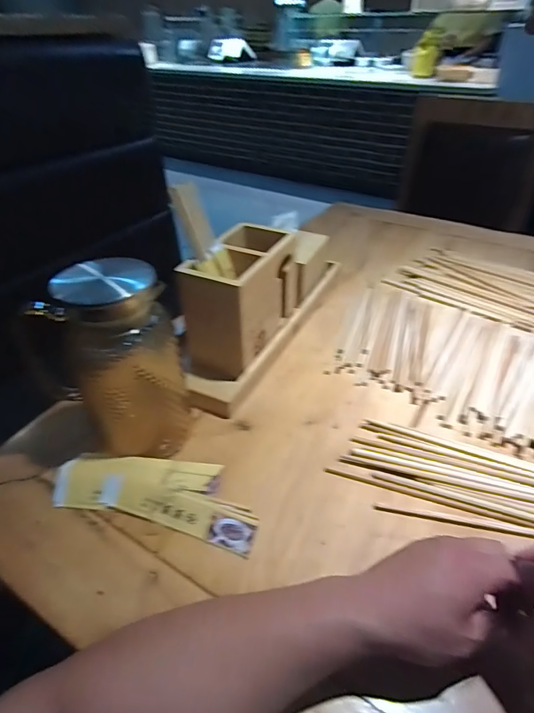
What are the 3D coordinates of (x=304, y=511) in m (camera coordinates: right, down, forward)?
(0.038, 0.157, 0.420)

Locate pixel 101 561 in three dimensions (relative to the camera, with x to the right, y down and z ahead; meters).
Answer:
(-0.152, 0.189, 0.381)

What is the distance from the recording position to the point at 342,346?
626 mm

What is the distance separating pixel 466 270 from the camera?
2.642 feet

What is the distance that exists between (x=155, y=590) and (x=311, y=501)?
168 mm

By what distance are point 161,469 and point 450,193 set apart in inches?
57.78

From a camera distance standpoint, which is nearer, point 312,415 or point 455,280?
point 312,415

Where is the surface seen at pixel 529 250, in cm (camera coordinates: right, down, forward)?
(56.7, -22.8, 89.0)

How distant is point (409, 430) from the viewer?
1.658 ft

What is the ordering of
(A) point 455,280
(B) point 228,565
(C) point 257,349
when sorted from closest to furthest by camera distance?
(B) point 228,565
(C) point 257,349
(A) point 455,280

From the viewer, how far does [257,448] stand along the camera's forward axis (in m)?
0.482

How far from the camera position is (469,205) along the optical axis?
57.46 inches

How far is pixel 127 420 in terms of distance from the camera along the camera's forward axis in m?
0.473

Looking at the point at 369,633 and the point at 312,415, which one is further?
the point at 312,415

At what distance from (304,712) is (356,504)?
6.99 inches

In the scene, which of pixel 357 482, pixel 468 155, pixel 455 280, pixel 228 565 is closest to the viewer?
pixel 228 565

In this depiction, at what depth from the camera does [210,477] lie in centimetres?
43.1

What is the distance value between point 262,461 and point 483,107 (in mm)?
1380

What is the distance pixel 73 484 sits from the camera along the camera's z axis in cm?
42.7

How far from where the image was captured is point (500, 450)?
0.485m

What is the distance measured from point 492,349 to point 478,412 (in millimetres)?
149

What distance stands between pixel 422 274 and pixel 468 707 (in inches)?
26.52

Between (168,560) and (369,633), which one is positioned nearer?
(369,633)
